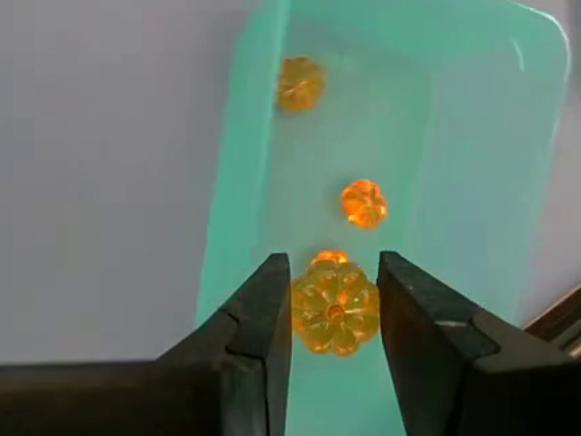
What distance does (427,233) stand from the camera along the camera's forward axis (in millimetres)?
230

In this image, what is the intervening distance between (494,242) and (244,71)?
13.3 cm

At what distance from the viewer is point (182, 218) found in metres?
0.182

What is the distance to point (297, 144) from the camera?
19.6cm

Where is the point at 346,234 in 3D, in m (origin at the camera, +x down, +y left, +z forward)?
(0.008, -0.027, 0.214)

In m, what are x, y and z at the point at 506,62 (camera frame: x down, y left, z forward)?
(-0.068, -0.095, 0.188)

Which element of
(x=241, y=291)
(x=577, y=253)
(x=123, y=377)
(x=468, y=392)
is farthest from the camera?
(x=577, y=253)

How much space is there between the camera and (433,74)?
220 mm

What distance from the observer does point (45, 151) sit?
15.7cm

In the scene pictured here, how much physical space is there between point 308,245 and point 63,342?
0.109 m

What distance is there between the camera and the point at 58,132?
0.158 meters

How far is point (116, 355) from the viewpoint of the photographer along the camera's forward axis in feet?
0.588

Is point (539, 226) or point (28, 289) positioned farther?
point (539, 226)

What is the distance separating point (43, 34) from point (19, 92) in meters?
0.022

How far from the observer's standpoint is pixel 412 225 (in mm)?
232

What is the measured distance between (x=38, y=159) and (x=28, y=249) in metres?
0.033

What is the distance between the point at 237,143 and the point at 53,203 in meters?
0.072

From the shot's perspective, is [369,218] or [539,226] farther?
[539,226]

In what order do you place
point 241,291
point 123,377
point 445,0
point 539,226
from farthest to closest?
point 539,226 → point 445,0 → point 241,291 → point 123,377

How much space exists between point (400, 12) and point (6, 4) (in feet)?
0.473

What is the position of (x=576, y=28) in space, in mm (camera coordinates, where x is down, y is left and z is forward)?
(-116, -175, 262)

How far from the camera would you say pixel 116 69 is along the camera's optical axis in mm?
163
